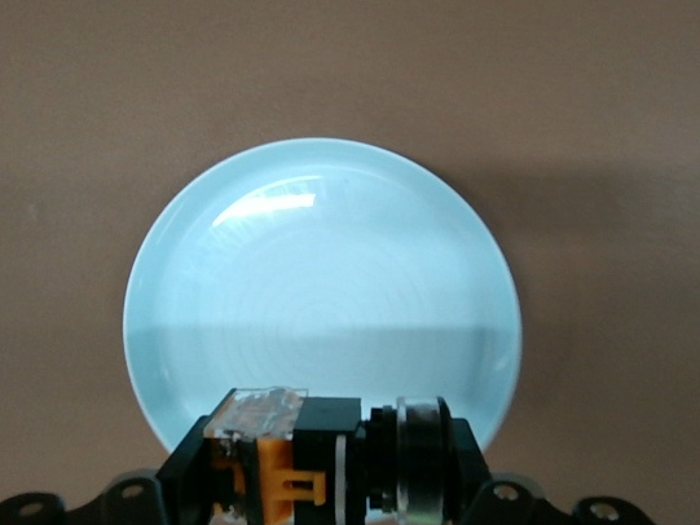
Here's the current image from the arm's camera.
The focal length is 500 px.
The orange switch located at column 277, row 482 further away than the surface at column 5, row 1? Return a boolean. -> False
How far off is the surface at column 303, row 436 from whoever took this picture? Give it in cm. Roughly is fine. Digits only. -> 13
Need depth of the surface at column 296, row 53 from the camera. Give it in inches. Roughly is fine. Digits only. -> 9
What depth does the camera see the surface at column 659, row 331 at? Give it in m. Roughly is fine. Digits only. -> 0.24
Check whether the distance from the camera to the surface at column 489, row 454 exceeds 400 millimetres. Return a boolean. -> False
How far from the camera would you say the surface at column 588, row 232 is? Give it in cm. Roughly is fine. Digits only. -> 23
